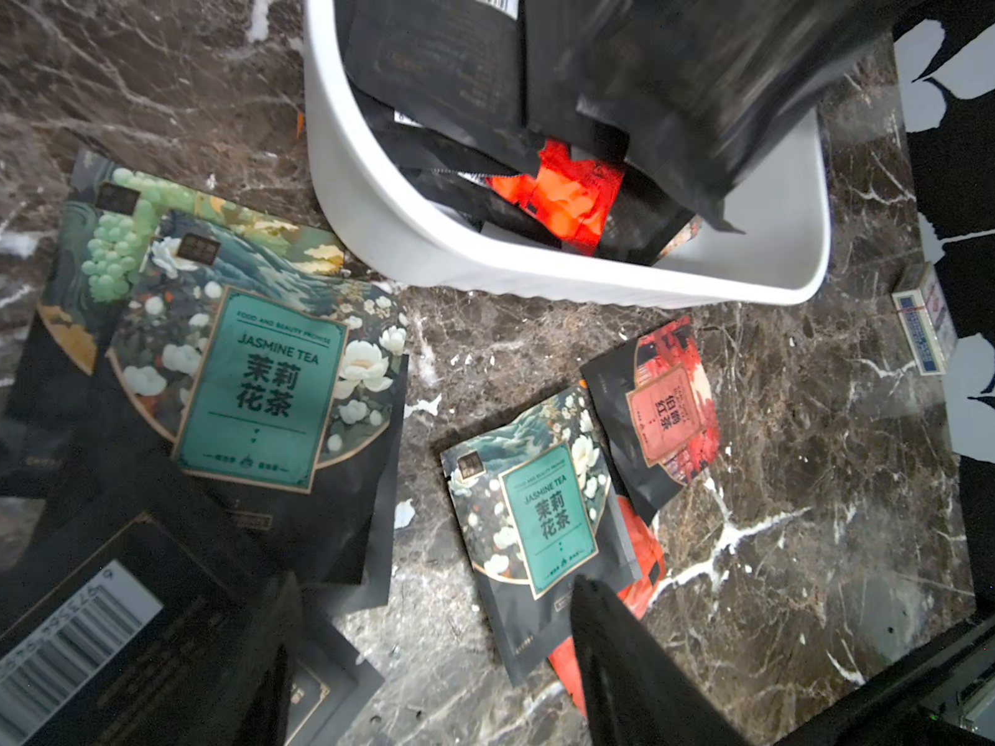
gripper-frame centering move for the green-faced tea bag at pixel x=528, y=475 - 1.4in right; 1.2in down.
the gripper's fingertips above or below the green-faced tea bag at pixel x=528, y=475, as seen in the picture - Below.
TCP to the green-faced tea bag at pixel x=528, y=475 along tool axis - 2.9in.
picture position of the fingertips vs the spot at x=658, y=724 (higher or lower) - Higher.
